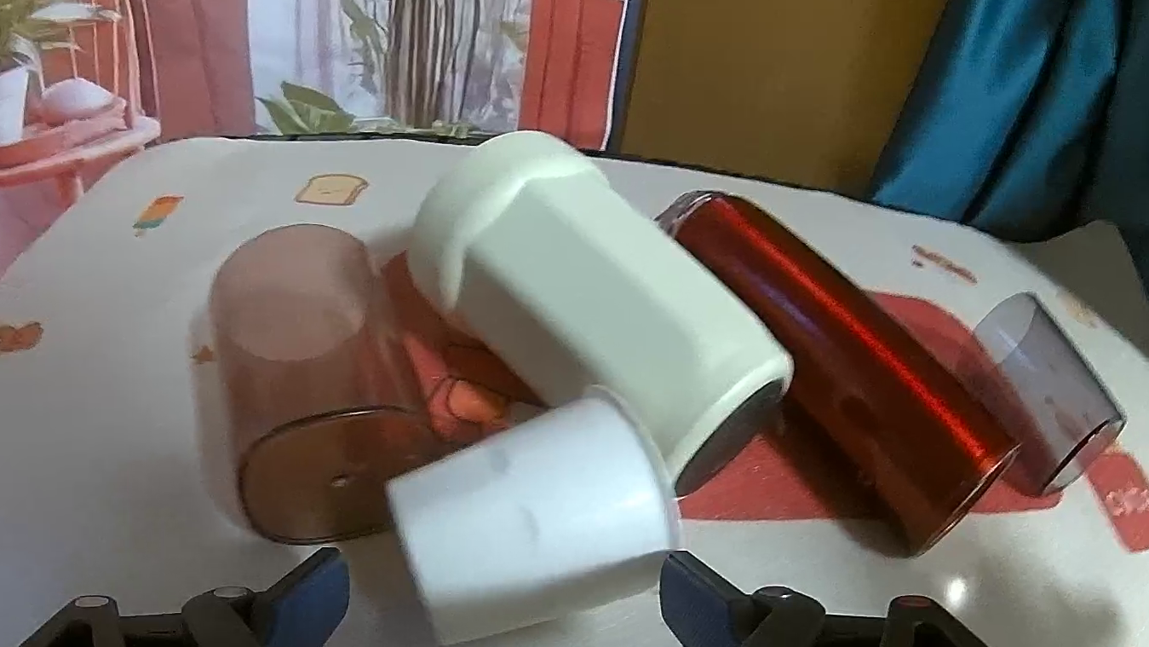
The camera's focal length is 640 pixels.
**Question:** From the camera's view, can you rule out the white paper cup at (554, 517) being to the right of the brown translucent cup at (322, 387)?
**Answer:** no

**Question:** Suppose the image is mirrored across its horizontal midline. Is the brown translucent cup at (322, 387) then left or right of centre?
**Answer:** left

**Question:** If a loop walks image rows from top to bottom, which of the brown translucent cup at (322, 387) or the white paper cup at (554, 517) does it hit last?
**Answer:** the white paper cup

